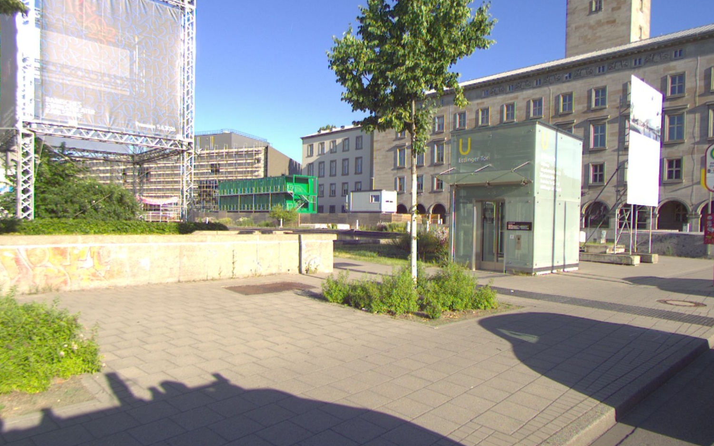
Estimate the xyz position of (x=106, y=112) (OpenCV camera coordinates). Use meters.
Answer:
(-7.81, -3.30, 14.31)

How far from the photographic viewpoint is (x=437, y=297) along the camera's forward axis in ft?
25.0

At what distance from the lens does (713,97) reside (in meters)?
47.5

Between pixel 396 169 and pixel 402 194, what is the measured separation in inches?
163

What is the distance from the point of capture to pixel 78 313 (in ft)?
20.0

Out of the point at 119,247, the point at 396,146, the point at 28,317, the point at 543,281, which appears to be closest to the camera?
the point at 28,317

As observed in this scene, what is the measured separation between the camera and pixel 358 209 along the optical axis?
65.9m

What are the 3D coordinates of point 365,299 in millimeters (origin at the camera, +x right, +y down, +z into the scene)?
(135, 1160, 7506)

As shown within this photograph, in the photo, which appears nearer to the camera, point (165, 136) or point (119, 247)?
point (119, 247)

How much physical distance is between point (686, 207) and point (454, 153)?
1914 inches

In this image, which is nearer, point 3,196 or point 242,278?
point 242,278

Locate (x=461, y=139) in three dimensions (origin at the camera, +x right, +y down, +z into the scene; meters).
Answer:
(3.27, -2.54, 15.22)

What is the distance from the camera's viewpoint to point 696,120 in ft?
160

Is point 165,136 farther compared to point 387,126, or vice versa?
point 165,136

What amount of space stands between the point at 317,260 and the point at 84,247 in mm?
5389

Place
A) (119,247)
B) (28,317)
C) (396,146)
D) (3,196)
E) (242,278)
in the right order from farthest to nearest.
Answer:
(396,146)
(3,196)
(242,278)
(119,247)
(28,317)

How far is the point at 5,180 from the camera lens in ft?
45.4

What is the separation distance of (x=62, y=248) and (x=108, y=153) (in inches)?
507

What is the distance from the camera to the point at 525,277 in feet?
40.9

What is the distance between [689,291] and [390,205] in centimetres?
5365

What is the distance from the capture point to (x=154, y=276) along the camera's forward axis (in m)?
8.90

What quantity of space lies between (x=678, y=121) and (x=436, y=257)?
44.9 meters

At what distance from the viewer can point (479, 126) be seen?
14912 millimetres
